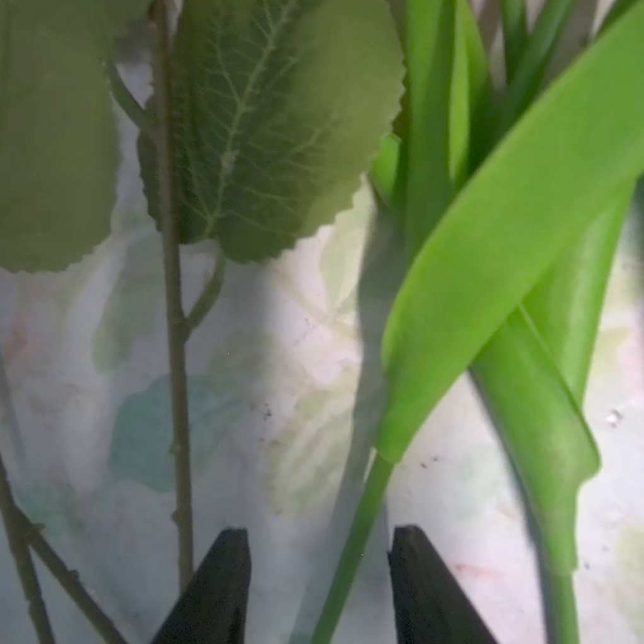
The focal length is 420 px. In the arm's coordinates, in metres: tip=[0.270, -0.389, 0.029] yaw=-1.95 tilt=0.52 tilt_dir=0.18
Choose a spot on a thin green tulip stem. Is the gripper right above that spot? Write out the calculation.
Thin green tulip stem: at (380, 469)
Spot straight below the gripper: (338, 493)
Offset right in the image ≈ 0.011 m
Offset up in the image ≈ 0.009 m
Image right, in the arm's axes = (cos(yaw), sin(yaw)) = (cos(-1.95), sin(-1.95)) = (-0.370, -0.929)
Image up, in the arm's axes = (-sin(yaw), cos(yaw)) = (0.929, -0.370)
Move = offset right × image right + offset up × image up = 0.011 × (-0.370, -0.929) + 0.009 × (0.929, -0.370) = (0.004, -0.014) m
Goal = tip + move = (0.270, -0.389) + (0.004, -0.014) = (0.274, -0.403) m
Distance to move = √(0.004² + (-0.014)²) = 0.015 m
Lined up (within 0.02 m)? 0.015 < 0.02, so yes
